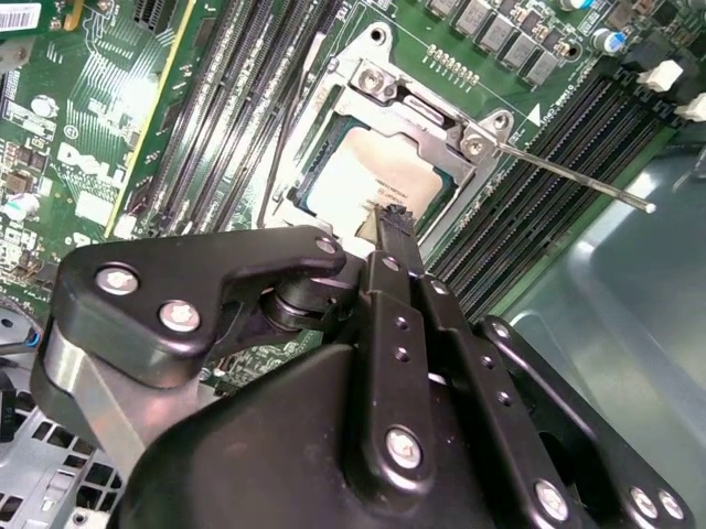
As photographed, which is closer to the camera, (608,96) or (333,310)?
(333,310)

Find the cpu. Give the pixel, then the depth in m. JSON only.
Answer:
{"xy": [359, 177], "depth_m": 0.168}

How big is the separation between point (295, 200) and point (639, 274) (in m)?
0.135

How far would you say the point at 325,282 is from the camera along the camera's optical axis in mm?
110

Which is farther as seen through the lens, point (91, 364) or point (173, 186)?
point (173, 186)

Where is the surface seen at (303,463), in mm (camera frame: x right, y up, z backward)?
(-7, -28, -61)

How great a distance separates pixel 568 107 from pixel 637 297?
75 millimetres

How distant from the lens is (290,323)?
0.109 metres

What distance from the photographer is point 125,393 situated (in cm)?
6.6

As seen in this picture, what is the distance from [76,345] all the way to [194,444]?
0.029 metres

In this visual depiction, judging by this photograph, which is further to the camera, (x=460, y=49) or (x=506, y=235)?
(x=506, y=235)

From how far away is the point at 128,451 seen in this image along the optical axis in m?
0.063

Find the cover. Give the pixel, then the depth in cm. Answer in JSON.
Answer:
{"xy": [425, 110], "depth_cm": 15.9}

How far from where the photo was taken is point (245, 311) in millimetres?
101

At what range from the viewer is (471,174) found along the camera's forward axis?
170 millimetres

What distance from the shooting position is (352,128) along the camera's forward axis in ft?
0.522

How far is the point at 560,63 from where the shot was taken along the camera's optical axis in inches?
6.10

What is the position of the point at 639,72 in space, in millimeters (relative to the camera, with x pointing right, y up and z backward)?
(95, 63, -142)
